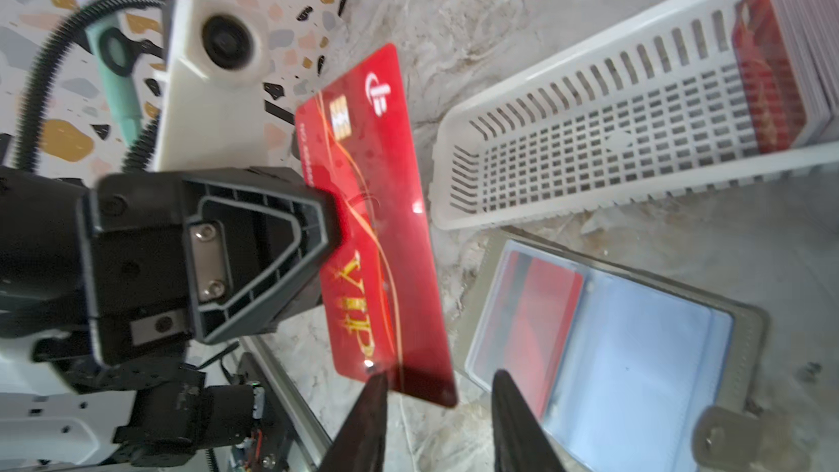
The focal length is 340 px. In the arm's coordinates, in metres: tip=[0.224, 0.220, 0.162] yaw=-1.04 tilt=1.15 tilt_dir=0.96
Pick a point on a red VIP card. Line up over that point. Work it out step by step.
Red VIP card: pixel (380, 289)
Spot straight below the gripper: (441, 390)
Error right in the picture ≈ -0.004 m
Error up in the picture ≈ 0.022 m
Picture right, in the arm's axes = (cos(yaw), sin(yaw)) = (cos(-1.04), sin(-1.04)) = (0.506, -0.862)
Picture up, in the arm's axes = (-sin(yaw), cos(yaw)) = (0.862, 0.506)
Move = error right * picture right + error up * picture up = -0.004 * (0.506, -0.862) + 0.022 * (0.862, 0.506) = (0.017, 0.015) m
Goal = tip + move = (0.224, 0.220) + (0.017, 0.015) = (0.241, 0.235) m
Length of the move = sqrt(0.017^2 + 0.015^2) = 0.023 m
Lined up before moving (within 0.02 m)? 0.023 >= 0.02, so no
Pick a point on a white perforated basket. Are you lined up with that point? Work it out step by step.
White perforated basket: pixel (620, 122)
Spot straight below the gripper: (441, 390)
Error right in the picture ≈ 0.040 m
Error up in the picture ≈ 0.154 m
Picture right, in the arm's axes = (cos(yaw), sin(yaw)) = (cos(-1.04), sin(-1.04)) = (0.506, -0.862)
Picture up, in the arm's axes = (-sin(yaw), cos(yaw)) = (0.862, 0.506)
Move = error right * picture right + error up * picture up = 0.040 * (0.506, -0.862) + 0.154 * (0.862, 0.506) = (0.153, 0.043) m
Goal = tip + move = (0.224, 0.220) + (0.153, 0.043) = (0.377, 0.263) m
Length of the move = sqrt(0.153^2 + 0.043^2) = 0.159 m
Lined up (within 0.02 m)? 0.159 >= 0.02, so no
